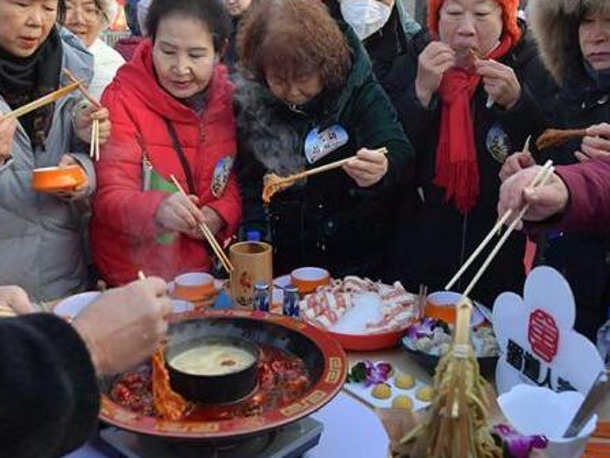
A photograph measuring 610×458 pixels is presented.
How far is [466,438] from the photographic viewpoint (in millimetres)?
1154

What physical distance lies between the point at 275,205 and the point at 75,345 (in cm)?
214

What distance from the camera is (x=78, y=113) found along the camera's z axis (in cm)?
285

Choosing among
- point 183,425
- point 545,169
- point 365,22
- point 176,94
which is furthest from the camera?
point 365,22

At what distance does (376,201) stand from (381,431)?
1.45 m

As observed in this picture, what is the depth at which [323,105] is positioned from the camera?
299 centimetres

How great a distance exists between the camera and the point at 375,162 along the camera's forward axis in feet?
8.96

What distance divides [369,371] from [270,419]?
2.20ft

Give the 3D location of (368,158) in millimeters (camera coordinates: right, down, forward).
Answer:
(258, -290, 2713)

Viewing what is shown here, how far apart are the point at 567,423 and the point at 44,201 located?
7.15 feet

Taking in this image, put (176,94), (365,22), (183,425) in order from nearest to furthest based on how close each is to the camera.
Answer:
(183,425) → (176,94) → (365,22)

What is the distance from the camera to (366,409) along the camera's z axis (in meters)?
1.95

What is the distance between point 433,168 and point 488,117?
327 millimetres

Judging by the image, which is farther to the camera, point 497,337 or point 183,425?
point 497,337

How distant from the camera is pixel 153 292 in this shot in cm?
131

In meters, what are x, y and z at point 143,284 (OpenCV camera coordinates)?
(-0.33, 0.11, 1.32)

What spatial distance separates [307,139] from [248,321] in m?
1.20

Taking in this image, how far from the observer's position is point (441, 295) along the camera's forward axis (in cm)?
241

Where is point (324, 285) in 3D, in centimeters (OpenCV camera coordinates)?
(8, 23, 261)

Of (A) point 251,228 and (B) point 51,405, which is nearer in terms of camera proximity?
(B) point 51,405

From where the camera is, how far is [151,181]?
286cm

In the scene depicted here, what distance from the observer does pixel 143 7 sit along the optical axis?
4.85m

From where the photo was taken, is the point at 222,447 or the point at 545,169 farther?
the point at 545,169
